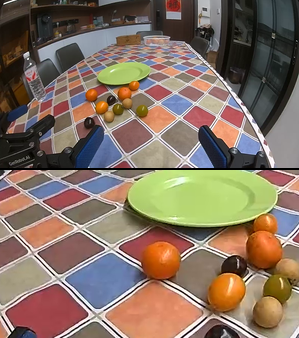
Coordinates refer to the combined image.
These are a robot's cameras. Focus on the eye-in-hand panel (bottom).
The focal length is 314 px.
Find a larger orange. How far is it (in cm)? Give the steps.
Pixel: (263, 250)
Endpoints: (264, 231), (264, 269)
Span in pixels = 269 - 231 = 38 px
Actual span: about 4.0 cm
Distance = focal length * actual span / span in pixels = 314 * 4.0 / 38 = 33.1 cm
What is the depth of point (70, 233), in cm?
40.9
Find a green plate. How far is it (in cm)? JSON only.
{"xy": [201, 195], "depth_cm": 47.6}
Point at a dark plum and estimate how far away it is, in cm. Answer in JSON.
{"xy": [233, 265], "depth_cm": 30.1}
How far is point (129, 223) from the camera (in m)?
0.423
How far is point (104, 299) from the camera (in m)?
0.296
